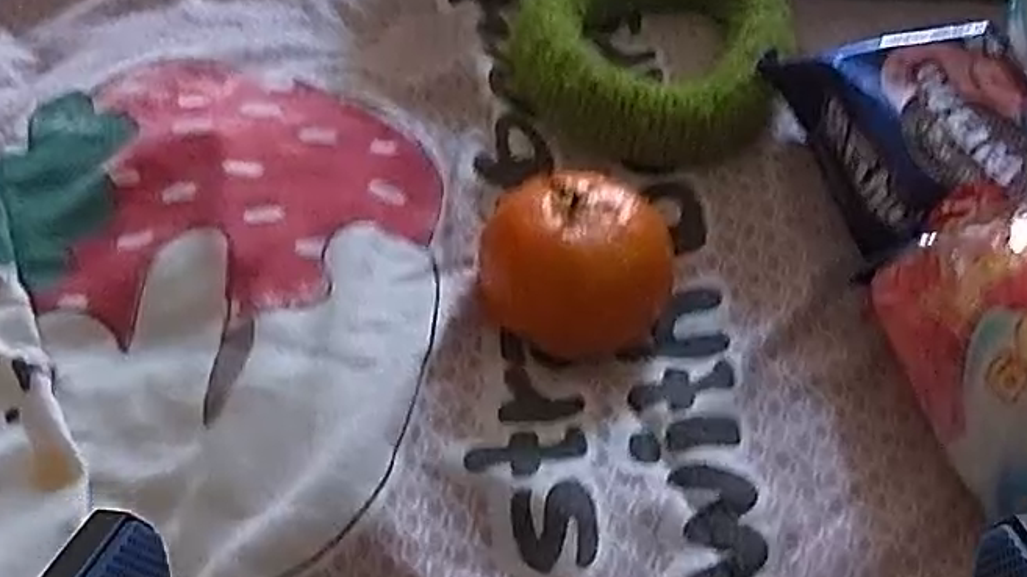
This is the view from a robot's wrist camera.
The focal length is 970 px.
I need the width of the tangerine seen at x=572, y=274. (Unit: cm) 3.8 cm
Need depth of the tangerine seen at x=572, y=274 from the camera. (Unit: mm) 179 mm
